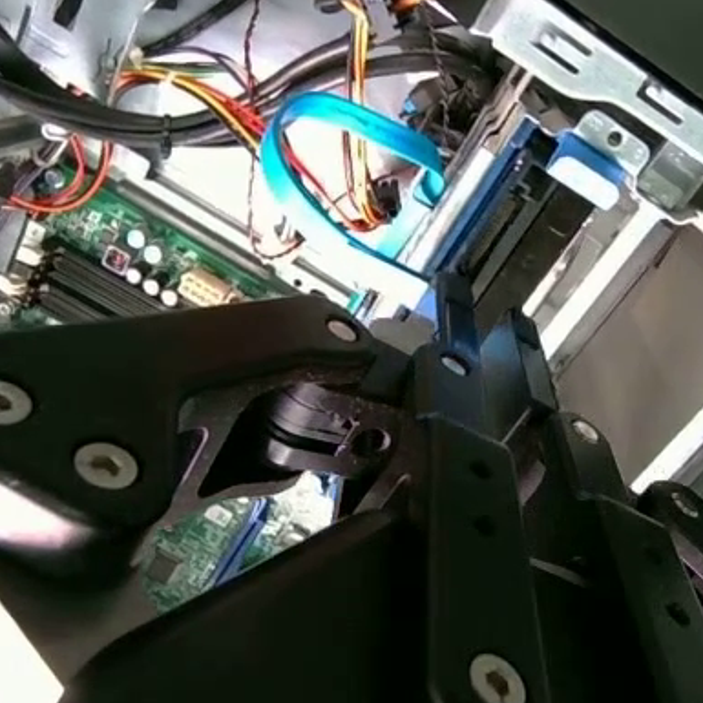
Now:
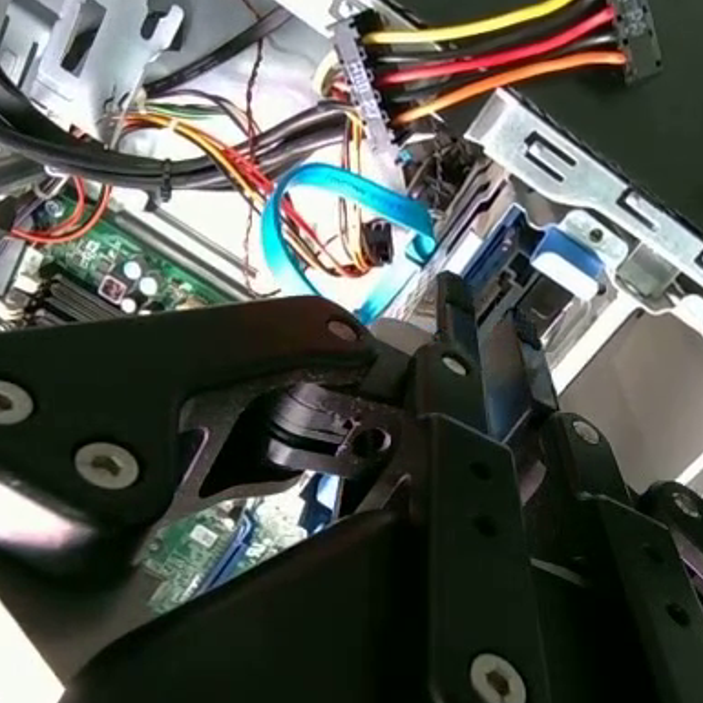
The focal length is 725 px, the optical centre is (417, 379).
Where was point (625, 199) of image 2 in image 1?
[646, 91]
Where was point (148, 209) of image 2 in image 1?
[150, 176]
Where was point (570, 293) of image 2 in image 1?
[590, 203]
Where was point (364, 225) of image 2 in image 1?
[370, 181]
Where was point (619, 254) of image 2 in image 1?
[641, 159]
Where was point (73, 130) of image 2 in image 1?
[71, 88]
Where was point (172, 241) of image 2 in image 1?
[175, 209]
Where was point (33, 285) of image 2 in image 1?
[36, 258]
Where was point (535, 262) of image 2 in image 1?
[551, 169]
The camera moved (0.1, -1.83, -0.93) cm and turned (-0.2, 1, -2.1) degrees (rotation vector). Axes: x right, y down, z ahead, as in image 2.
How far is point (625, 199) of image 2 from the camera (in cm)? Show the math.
Same point in image 1: (646, 91)
Lens distortion: small
With the camera's turn undone = (646, 91) rotated by (0.2, -1, 2.1) degrees = (643, 98)
Shift in y = 98 − 199 = -101 px
Pixels from centre = 98 − 379 = -281 px
Depth = (focal length × move down − pixels from centre × move ahead) ÷ shift = (725 × (-1.83) − (-281) × (-0.93)) ÷ (-101) = (-1326.75 − 261.33) ÷ (-101) = -1588.08 ÷ (-101) = 15.7 cm
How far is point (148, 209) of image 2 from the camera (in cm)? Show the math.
Same point in image 1: (150, 176)
Lens distortion: small
With the camera's turn undone = (150, 176) rotated by (0.2, -1, 2.1) degrees = (143, 162)
Shift in y = 162 − 209 = -47 px
Pixels from centre = 162 − 379 = -217 px
Depth = (focal length × move down − pixels from centre × move ahead) ÷ shift = (725 × (-1.83) − (-217) × (-0.93)) ÷ (-47) = (-1326.75 − 201.81) ÷ (-47) = -1528.56 ÷ (-47) = 32.5 cm
